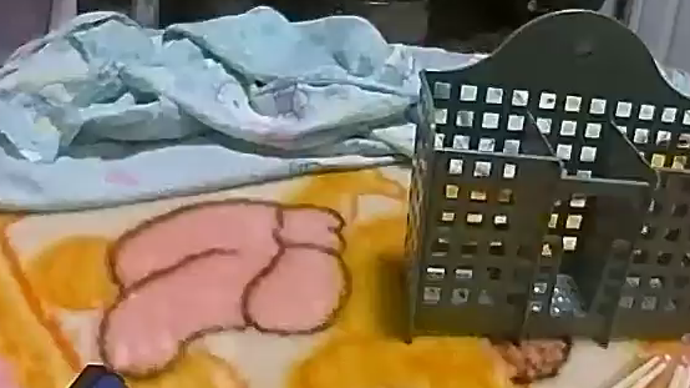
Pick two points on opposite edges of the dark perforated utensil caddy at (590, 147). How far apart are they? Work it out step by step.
Real span ≈ 17.6 cm
Opposite edges: (578, 337), (599, 13)
Apparent span = √((599 - 578)² + (337 - 13)²) = 325 px
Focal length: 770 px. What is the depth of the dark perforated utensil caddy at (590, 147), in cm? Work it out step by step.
Distance from the camera = focal length × real span / apparent span = 770 × 17.6 / 325 = 41.7 cm
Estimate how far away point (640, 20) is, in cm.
167.4
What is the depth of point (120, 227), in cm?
44.3
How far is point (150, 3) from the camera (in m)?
0.766
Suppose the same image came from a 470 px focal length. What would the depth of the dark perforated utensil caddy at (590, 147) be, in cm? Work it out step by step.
Distance from the camera = focal length × real span / apparent span = 470 × 17.6 / 325 = 25.5 cm
